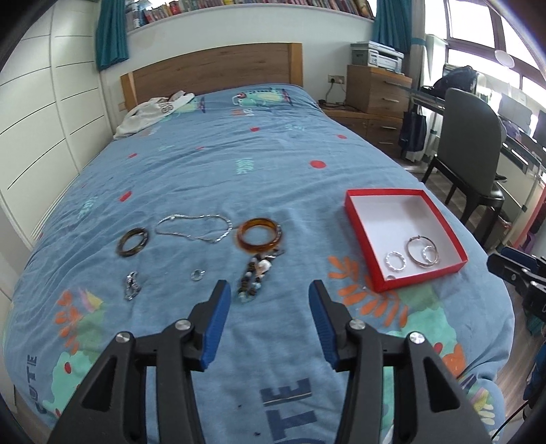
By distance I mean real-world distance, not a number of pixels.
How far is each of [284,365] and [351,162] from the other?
1.815ft

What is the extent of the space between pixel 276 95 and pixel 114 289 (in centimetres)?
137.0

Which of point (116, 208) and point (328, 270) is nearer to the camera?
point (328, 270)

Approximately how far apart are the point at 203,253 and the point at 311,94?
6.093 ft

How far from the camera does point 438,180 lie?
1.44 m

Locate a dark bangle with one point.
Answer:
(133, 241)

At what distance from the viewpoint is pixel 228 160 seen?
58.6 cm

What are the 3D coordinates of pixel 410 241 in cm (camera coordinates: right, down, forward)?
(26.7, 2.1, 33.5)

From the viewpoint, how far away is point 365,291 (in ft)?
0.91

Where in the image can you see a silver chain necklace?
(194, 227)

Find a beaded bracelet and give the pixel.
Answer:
(256, 278)

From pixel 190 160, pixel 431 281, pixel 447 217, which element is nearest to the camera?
pixel 431 281

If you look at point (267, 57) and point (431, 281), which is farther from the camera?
point (267, 57)

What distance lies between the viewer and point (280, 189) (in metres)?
0.46

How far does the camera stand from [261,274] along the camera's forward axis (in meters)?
0.30

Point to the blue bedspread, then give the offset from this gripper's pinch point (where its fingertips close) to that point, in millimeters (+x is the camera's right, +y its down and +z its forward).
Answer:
[212,160], offset (-177, -246, 464)

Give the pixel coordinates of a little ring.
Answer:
[197, 275]

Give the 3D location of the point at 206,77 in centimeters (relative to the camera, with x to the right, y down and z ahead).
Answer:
(-51.7, -124.1, 132.2)

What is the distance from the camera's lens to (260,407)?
0.587 ft

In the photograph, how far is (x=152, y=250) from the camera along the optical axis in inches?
13.59

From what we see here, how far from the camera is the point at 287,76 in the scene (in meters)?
1.42

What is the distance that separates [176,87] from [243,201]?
1.60m

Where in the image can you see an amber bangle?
(260, 235)
